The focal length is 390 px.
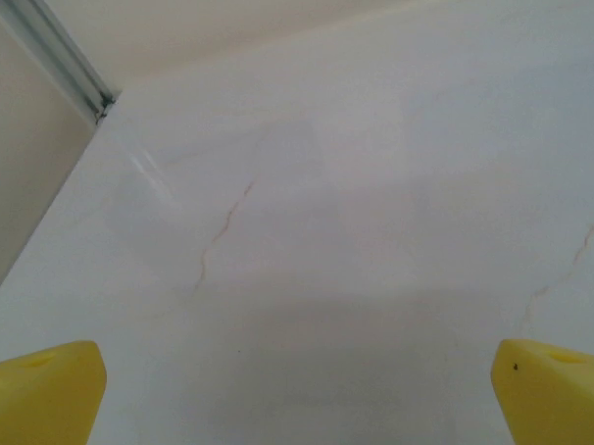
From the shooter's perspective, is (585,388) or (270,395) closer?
(585,388)

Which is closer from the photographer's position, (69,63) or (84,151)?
(84,151)

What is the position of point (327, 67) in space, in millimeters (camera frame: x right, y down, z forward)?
(29, -148, 365)

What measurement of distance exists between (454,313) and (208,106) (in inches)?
11.92

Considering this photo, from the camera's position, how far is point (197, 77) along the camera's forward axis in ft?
1.427

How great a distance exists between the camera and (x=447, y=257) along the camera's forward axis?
0.678 ft

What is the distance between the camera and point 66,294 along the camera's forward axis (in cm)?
27.2

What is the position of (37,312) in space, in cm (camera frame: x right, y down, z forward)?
(-18.4, 6.4, 27.0)

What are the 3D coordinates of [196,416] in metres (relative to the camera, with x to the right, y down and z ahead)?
(-0.050, 0.096, 0.191)

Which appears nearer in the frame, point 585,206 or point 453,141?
point 585,206

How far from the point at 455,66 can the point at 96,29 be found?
1.341ft

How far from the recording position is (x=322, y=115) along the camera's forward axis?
0.318 meters

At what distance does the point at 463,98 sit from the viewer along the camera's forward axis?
282mm

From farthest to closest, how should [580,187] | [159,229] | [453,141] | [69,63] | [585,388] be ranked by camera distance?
[69,63] > [159,229] > [453,141] > [580,187] > [585,388]

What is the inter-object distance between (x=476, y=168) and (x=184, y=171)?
8.84 inches

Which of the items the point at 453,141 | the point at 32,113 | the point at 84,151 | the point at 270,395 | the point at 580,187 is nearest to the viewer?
the point at 270,395

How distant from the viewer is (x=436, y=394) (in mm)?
168

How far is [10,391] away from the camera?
7.1 cm

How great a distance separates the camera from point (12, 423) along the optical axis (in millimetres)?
69

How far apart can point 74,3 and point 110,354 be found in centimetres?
41.1

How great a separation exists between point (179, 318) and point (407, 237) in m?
0.142

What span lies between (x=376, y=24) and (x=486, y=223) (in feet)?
0.900

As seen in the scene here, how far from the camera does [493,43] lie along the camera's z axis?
31.4cm
